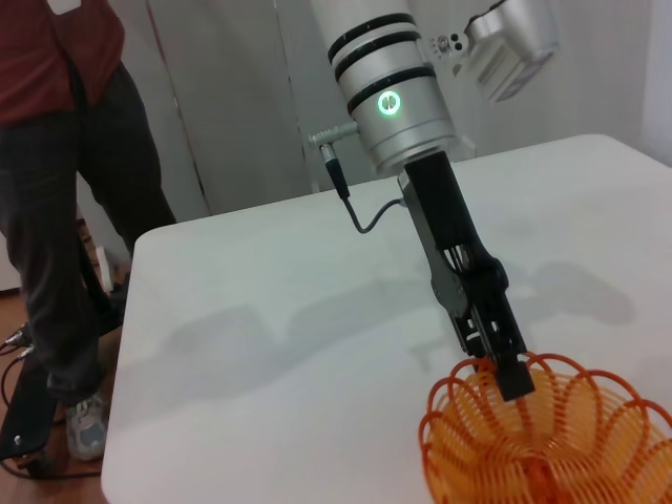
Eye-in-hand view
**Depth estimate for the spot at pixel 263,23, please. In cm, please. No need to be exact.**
149 cm.

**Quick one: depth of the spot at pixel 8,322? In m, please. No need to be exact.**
About 1.74 m from the camera.

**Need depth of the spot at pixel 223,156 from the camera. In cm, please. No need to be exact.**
Its depth is about 169 cm.

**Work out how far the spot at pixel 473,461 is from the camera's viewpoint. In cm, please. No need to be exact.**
I'd estimate 36 cm.

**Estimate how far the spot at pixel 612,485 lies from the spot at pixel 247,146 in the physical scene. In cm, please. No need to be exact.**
Straight line: 145 cm.

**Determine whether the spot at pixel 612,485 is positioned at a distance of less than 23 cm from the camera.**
nope

